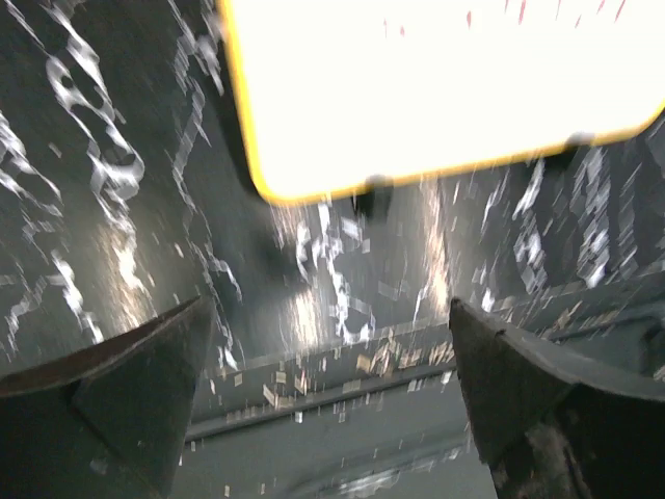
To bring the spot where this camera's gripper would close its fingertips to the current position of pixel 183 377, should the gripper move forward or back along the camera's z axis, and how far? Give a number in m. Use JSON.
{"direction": "back", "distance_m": 0.028}

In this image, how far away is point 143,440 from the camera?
9.7 centimetres

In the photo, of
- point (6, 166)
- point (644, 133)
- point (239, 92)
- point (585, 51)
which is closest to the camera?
point (239, 92)

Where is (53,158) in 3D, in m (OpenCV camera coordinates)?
(-0.157, -0.053, 0.225)

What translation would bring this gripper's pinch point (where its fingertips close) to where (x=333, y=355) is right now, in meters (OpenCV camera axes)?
(0.001, 0.051, 0.129)

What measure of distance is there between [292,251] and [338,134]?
82mm

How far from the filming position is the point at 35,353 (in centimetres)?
23.1

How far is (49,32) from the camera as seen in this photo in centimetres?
21.9

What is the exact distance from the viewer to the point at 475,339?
0.120 metres

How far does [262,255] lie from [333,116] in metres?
0.098

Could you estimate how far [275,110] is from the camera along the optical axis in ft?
0.662

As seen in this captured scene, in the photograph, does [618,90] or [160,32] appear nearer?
[160,32]

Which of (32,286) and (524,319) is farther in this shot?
(524,319)

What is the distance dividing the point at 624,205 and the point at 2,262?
0.441 m

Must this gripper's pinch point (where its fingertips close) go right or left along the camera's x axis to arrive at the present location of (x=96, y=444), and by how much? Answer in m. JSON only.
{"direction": "left", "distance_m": 0.044}

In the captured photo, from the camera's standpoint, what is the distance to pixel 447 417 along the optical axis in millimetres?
302

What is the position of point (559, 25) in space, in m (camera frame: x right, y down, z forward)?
(0.128, -0.129, 0.227)

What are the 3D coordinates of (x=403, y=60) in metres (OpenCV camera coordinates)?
(0.036, -0.099, 0.208)

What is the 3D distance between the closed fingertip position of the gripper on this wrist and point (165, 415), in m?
0.064

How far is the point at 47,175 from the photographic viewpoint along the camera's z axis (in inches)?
8.84

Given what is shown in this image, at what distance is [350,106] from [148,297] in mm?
163

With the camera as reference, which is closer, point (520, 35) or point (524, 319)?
point (520, 35)

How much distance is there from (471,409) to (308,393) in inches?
6.82

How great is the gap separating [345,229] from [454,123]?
95 millimetres

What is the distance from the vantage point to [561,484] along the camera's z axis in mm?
73

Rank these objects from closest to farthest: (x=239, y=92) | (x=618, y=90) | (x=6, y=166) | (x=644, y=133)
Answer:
(x=239, y=92) < (x=6, y=166) < (x=618, y=90) < (x=644, y=133)

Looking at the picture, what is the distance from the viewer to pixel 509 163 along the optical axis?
0.984ft
